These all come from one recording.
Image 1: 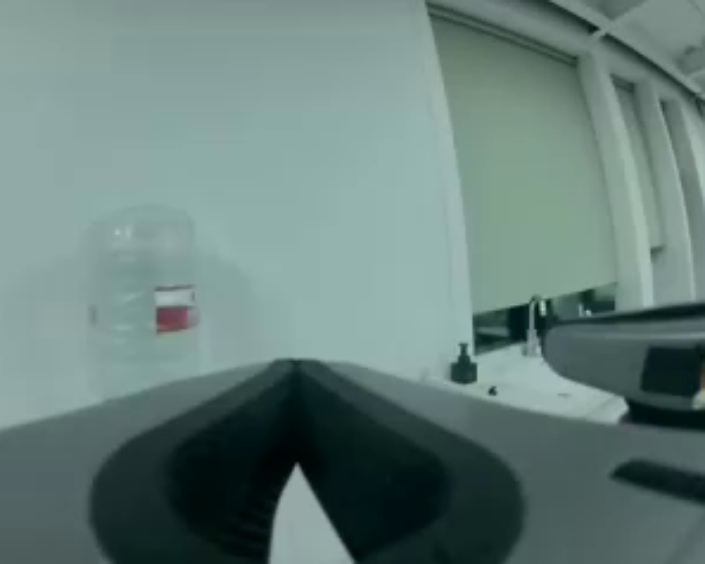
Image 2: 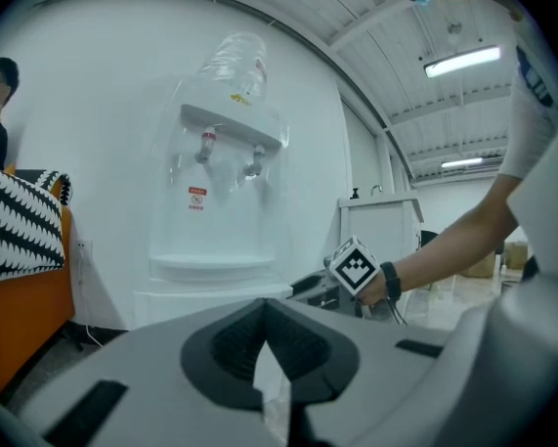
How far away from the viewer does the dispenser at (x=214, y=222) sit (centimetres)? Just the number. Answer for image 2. 27.6
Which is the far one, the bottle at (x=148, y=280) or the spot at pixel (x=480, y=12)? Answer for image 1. spot at pixel (x=480, y=12)
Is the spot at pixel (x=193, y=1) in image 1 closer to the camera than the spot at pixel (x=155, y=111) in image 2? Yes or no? no
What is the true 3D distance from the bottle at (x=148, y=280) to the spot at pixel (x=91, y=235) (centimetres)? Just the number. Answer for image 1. 17.7
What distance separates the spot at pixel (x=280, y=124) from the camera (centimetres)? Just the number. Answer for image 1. 108.3
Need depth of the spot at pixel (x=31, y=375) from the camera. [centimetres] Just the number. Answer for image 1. 80.7
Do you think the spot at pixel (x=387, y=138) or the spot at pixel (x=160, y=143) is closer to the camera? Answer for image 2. spot at pixel (x=160, y=143)
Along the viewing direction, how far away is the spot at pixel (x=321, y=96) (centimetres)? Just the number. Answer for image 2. 107.5
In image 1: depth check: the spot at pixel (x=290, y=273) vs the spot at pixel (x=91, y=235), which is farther spot at pixel (x=290, y=273)
